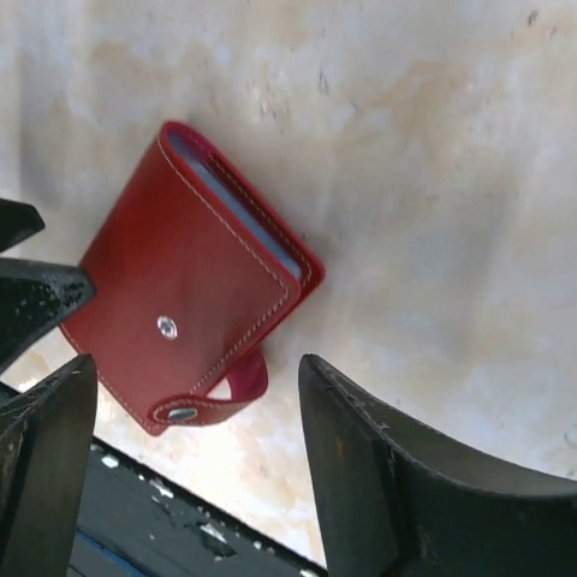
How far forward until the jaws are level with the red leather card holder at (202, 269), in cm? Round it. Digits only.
3
